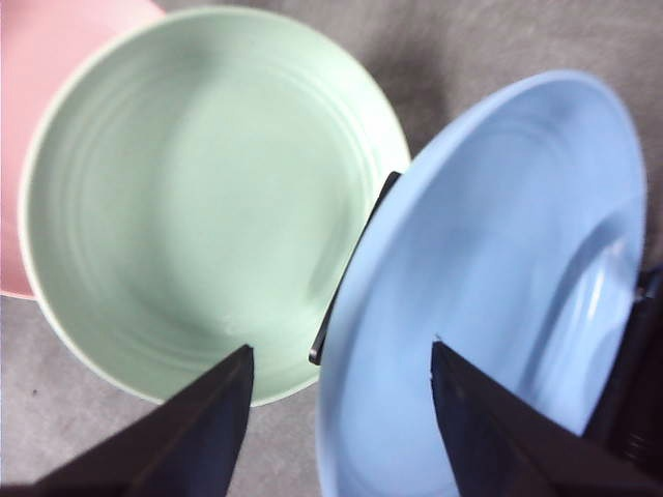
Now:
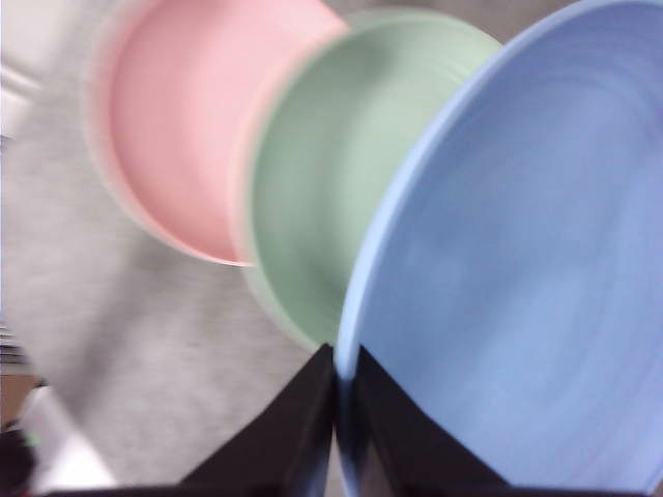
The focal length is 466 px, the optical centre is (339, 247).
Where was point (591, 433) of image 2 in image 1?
hidden
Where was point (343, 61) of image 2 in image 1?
[143, 63]
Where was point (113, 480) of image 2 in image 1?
out of view
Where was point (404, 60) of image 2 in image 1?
[221, 61]
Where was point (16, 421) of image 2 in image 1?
out of view
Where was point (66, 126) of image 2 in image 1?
out of view
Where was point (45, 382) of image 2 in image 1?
out of view
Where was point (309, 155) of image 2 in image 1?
[118, 173]
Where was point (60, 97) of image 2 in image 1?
out of view
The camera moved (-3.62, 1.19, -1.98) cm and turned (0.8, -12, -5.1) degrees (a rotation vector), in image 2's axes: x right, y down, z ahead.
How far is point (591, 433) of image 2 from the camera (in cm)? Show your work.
In image 1: hidden, so can't triangulate
Estimated depth ~ 20.7 cm
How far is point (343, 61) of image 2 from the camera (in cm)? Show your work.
In image 1: (143, 63)
Lens distortion: small
Corrected for the turn = (143, 63) rotated by (-0.8, 12, 5.1) degrees = (266, 69)
Parallax in x = 266 - 343 = -77 px
Pixels from centre = 266 - 339 = -73 px
Depth = (focal length * move right - pixels from centre * move ahead) / parallax = (466 * (-3.62) - (-73) * (-1.98)) / (-77) = (-1686.92 - 144.54) / (-77) = -1831.46 / (-77) = 23.8 cm
